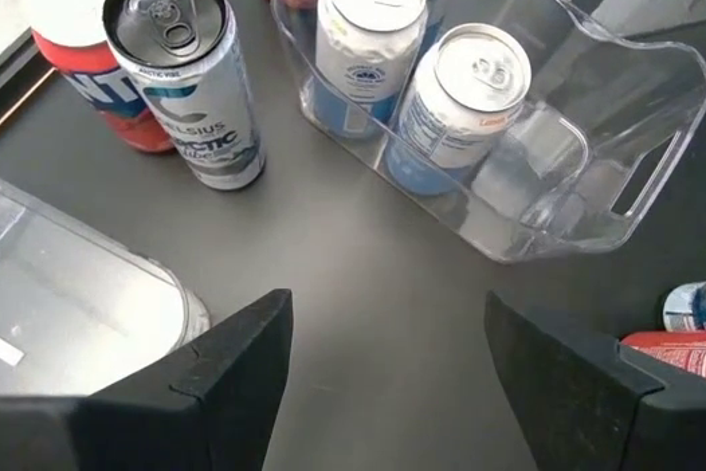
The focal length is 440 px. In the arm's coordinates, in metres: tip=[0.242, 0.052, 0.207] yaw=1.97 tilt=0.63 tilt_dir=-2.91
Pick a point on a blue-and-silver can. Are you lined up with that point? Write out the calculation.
Blue-and-silver can: at (169, 23)
Going straight down, the gripper lands at: (335, 339)
Offset right in the image ~ -0.087 m
Offset up in the image ~ 0.131 m
Image right, in the arm's axes = (cos(yaw), sin(yaw)) = (cos(1.97), sin(1.97)) = (-0.389, 0.921)
Image up, in the arm's axes = (-sin(yaw), cos(yaw)) = (-0.921, -0.389)
Move = offset right * image right + offset up * image up = -0.087 * (-0.389, 0.921) + 0.131 * (-0.921, -0.389) = (-0.087, -0.131) m
New position = tip + move = (0.242, 0.052) + (-0.087, -0.131) = (0.155, -0.079) m
Length of the move = sqrt((-0.087)**2 + (-0.131)**2) = 0.157 m
Lined up (within 0.02 m)? 0.157 >= 0.02, so no
